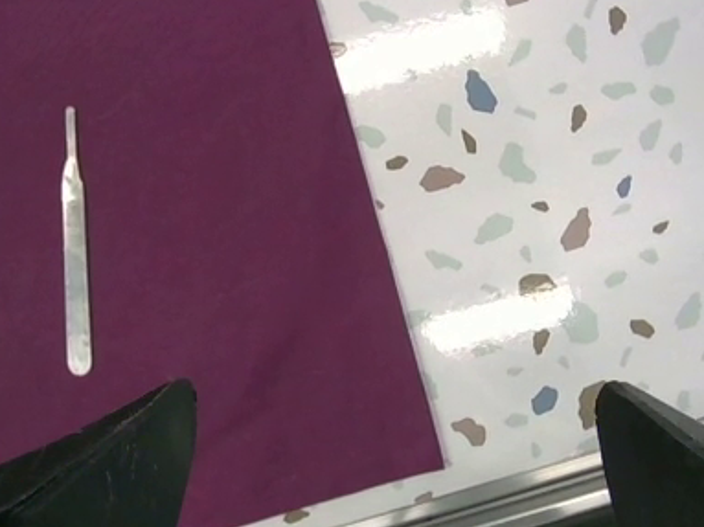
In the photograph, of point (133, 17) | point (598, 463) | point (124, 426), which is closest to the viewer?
point (124, 426)

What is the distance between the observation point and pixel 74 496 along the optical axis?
94 millimetres

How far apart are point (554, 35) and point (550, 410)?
0.184 m

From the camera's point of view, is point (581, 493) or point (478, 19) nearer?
point (478, 19)

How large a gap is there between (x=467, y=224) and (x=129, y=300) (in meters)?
0.167

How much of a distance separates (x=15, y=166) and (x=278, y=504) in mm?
205

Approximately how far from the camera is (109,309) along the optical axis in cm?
35.3

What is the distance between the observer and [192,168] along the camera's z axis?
0.347 meters

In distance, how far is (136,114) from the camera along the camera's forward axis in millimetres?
345

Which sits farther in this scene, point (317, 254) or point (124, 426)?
point (317, 254)

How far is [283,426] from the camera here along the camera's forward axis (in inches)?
14.18

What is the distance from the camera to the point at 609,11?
0.342 m

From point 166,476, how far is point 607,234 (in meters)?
0.280

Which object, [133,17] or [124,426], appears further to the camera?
[133,17]

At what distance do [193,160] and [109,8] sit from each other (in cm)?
7.6

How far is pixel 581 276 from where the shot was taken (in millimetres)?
355

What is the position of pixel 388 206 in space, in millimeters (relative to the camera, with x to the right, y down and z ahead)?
(18, -27, 351)

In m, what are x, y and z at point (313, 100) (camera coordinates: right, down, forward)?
(-0.017, -0.076, 0.344)

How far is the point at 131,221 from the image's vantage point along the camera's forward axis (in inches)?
13.76

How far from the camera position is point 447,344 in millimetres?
359

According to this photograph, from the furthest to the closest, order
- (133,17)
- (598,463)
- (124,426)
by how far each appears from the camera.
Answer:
1. (598,463)
2. (133,17)
3. (124,426)

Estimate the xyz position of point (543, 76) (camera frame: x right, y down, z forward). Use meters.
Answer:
(0.091, -0.089, 0.345)

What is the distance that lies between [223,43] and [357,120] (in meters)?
0.070
